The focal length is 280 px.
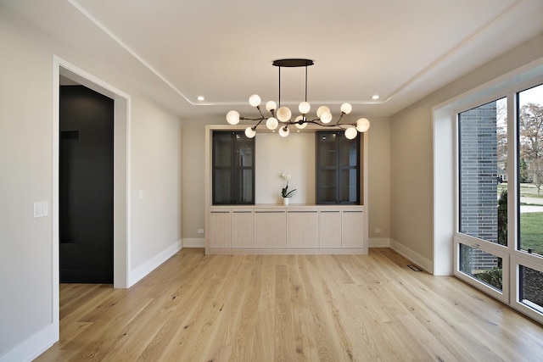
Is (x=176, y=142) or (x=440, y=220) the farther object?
(x=176, y=142)

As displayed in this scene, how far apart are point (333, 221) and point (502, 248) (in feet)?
8.33

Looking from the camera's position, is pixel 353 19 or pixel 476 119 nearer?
pixel 353 19

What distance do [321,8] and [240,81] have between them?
5.83 ft

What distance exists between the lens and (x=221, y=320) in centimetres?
275

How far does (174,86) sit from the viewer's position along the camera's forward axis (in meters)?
3.85

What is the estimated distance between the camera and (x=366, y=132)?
5188 millimetres

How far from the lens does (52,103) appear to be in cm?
242

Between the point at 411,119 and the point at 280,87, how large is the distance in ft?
7.77

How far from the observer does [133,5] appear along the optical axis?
2.05 meters

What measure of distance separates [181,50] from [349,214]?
3.86 m

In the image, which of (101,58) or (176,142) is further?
(176,142)

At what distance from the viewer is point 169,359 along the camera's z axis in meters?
2.17

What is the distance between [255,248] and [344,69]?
11.1ft

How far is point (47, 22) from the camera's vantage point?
86.0 inches

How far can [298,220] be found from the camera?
5211 mm

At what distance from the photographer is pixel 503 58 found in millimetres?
2783

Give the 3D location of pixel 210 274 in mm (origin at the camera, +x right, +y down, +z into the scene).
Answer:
(-891, 1370, 4113)

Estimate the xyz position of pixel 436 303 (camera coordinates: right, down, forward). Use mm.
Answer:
(1817, 1355, 3086)

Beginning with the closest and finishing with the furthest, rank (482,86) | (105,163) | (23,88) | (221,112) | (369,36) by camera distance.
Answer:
1. (23,88)
2. (369,36)
3. (482,86)
4. (105,163)
5. (221,112)

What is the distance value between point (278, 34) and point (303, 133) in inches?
129

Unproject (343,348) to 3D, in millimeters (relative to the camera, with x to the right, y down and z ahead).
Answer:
(587, 1369, 2295)

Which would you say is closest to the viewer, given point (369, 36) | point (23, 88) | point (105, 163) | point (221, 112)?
point (23, 88)
